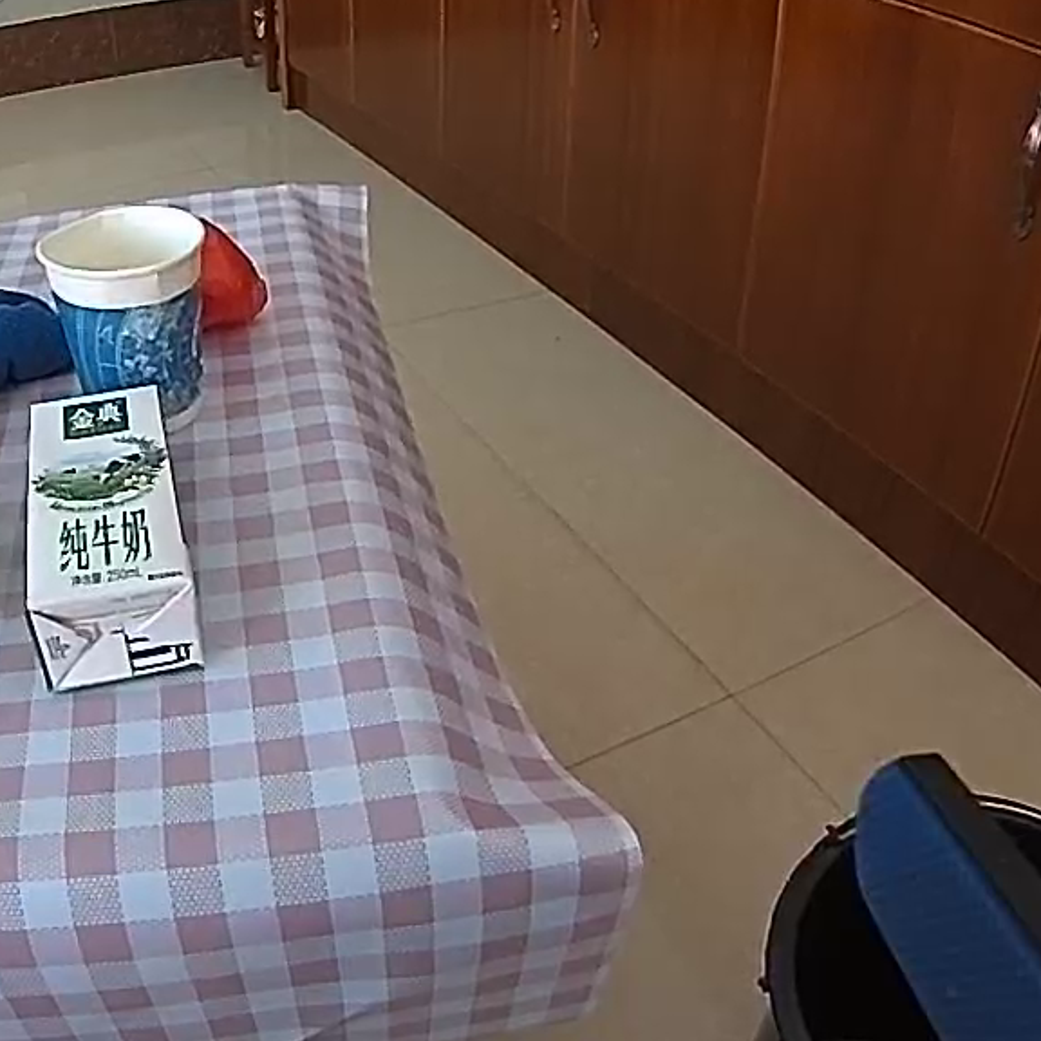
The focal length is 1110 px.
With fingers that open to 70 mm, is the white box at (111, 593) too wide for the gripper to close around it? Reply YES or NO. NO.
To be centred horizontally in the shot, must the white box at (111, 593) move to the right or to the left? Right.
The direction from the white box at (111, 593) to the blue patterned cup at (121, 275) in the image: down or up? Up.
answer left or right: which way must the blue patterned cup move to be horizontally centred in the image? Right.
